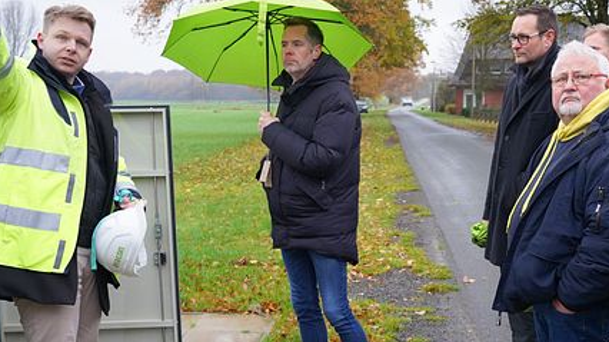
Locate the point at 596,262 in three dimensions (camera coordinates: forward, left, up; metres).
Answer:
(2.98, -1.13, -0.35)

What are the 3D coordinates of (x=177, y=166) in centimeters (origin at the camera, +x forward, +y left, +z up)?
(2282, 368, 12)

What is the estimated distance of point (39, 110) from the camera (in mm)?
2970

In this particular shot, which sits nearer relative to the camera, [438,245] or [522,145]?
[522,145]

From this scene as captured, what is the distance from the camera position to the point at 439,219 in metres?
11.5

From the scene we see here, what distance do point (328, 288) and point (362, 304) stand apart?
274cm

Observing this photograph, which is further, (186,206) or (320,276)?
(186,206)

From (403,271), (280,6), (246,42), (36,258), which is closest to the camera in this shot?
(36,258)

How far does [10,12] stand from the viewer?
176 feet

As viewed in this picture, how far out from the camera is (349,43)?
4.56 m

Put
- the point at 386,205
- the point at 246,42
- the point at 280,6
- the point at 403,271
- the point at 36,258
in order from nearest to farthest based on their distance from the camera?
the point at 36,258
the point at 280,6
the point at 246,42
the point at 403,271
the point at 386,205

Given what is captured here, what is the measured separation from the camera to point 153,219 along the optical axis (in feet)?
13.7

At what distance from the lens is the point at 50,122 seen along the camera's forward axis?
9.83 feet

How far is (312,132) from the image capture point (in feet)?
13.2

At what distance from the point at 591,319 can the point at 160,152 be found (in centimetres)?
225

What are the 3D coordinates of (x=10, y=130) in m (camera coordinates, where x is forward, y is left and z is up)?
(2.93, 1.09, 0.15)

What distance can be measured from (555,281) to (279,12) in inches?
80.2

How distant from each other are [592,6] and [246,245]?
24193 millimetres

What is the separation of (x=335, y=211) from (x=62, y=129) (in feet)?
4.97

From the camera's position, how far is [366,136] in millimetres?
35161

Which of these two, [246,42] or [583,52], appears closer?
[583,52]

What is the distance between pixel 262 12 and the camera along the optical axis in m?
4.04

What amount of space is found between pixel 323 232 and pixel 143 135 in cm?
108
